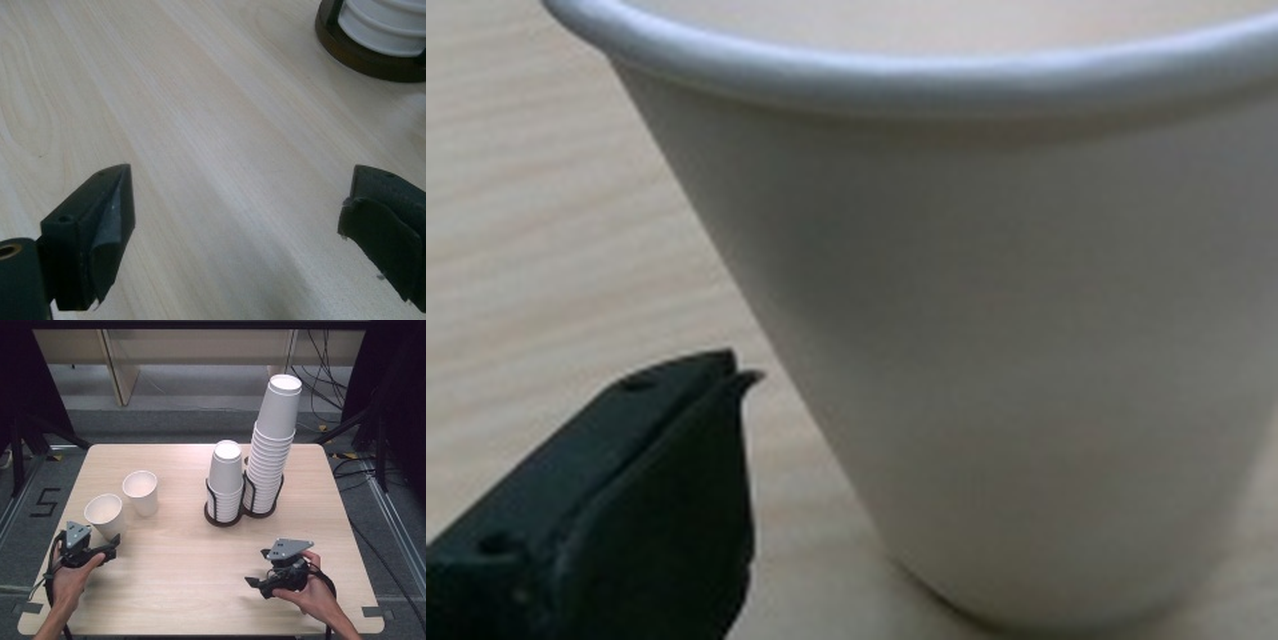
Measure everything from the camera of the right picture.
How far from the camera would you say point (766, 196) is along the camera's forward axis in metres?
0.083

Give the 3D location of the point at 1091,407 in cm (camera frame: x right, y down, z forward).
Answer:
(2.4, 0.9, 9.5)

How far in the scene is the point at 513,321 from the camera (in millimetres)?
217

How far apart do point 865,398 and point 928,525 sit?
3.0 cm

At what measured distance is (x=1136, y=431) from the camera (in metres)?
0.100

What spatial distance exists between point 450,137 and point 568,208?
50mm

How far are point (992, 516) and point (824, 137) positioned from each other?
0.201 ft

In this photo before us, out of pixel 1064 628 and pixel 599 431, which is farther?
pixel 1064 628

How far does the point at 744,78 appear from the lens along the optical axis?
0.234ft

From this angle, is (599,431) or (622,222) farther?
(622,222)

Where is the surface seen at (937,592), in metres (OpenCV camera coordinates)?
(0.014, 0.043, 0.153)

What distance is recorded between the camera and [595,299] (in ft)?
0.713

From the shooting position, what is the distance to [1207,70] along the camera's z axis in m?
0.063

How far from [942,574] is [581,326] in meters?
0.104

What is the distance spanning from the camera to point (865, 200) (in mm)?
77

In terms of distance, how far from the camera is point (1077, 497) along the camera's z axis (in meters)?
0.111

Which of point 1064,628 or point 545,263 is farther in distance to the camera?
point 545,263

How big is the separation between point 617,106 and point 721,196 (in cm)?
19.1

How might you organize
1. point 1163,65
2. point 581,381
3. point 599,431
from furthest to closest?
point 581,381, point 599,431, point 1163,65

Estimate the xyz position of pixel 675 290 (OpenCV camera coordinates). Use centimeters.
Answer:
(-3.5, -0.6, 21.5)

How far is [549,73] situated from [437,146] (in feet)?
0.117

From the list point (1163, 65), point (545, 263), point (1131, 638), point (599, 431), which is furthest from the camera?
point (545, 263)

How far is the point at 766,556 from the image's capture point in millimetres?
165
